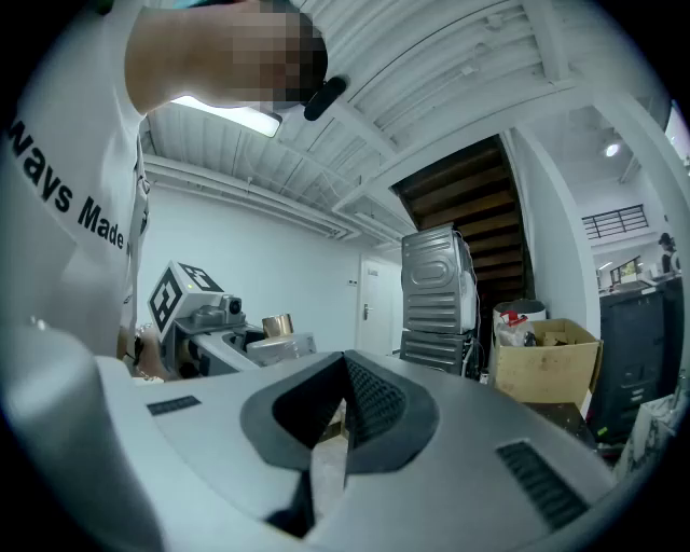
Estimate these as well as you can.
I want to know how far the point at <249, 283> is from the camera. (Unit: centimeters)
187.4 centimeters.
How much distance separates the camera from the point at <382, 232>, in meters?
2.577 meters.
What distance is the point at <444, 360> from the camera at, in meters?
0.981 meters from the camera.
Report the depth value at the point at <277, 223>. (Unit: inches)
That's 85.7 inches.
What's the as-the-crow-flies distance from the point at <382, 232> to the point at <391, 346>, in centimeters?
244.2 centimeters
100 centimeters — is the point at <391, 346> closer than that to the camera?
no
